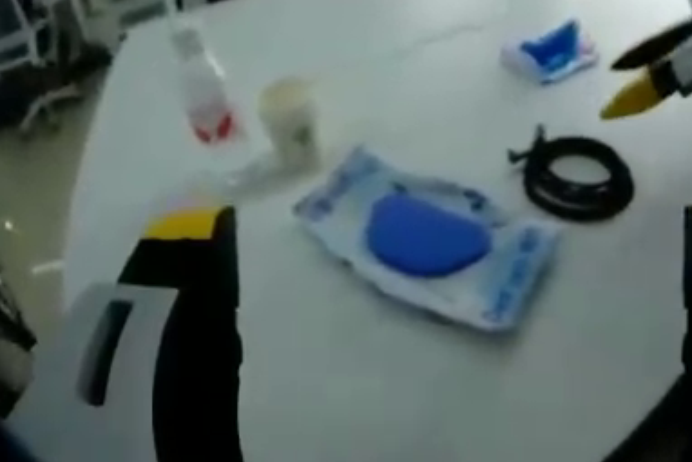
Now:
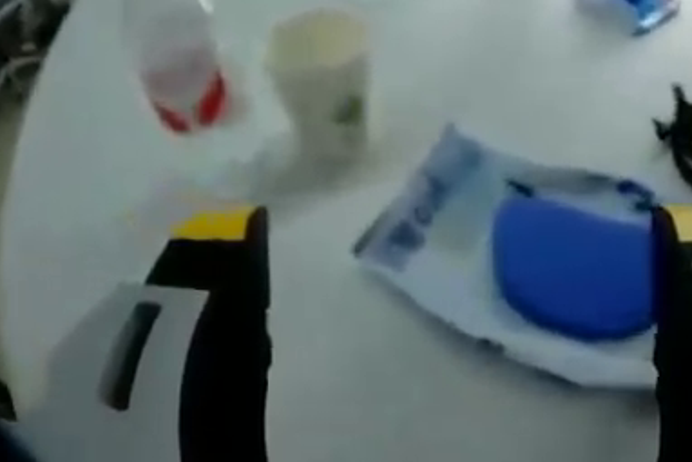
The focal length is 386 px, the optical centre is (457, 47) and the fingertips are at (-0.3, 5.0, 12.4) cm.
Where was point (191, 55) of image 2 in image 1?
[212, 101]
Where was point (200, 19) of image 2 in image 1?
[217, 82]
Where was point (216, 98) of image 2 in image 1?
[226, 125]
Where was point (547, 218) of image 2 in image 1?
[408, 206]
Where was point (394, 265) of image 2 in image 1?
[315, 220]
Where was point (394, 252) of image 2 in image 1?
[317, 213]
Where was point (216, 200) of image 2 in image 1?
[226, 185]
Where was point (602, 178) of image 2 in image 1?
[453, 186]
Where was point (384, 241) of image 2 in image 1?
[312, 206]
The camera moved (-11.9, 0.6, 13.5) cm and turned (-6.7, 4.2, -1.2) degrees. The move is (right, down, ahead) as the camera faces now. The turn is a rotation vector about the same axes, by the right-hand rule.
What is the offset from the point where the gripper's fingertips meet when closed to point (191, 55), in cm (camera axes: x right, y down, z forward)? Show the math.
Same point in image 1: (212, 101)
Lens distortion: too large to triangulate
Estimated depth ≈ 15.1 cm
Right of the camera ≈ -12.7 cm
Down from the camera ≈ 0.4 cm
Offset = (right, down, depth) - fingertips = (-12.7, 0.4, 15.1) - (-0.3, 5.0, 12.4) = (-12.4, -4.6, 2.7) cm
Between the fingers? no
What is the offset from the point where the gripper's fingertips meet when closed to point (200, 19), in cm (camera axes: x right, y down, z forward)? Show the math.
Same point in image 1: (217, 82)
Lens distortion: too large to triangulate
Estimated depth ≈ 15.3 cm
Right of the camera ≈ -12.2 cm
Down from the camera ≈ -1.4 cm
Offset = (right, down, depth) - fingertips = (-12.2, -1.4, 15.3) - (-0.3, 5.0, 12.4) = (-11.9, -6.4, 2.9) cm
Between the fingers? no
